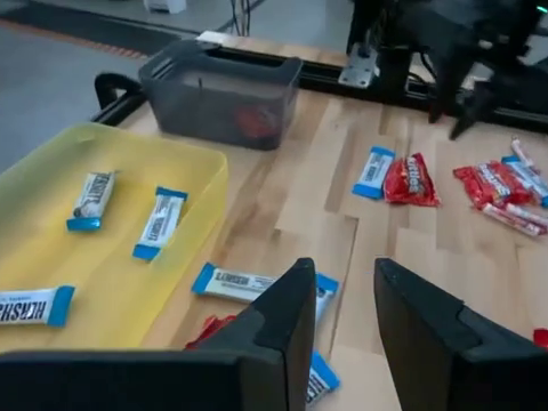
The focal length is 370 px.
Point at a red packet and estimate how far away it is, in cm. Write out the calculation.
Pixel: (409, 188)
Endpoints: (385, 179), (430, 179)
Apparent size = 430 - 385 = 45 px
Real size ≈ 5.7 cm
Depth = focal length · real size / apparent size = 370 · 5.7 / 45 = 46.9 cm
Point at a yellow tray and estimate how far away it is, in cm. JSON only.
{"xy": [14, 250], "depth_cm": 35.6}
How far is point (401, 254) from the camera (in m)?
0.391
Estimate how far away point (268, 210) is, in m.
0.422
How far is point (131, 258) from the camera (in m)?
0.360
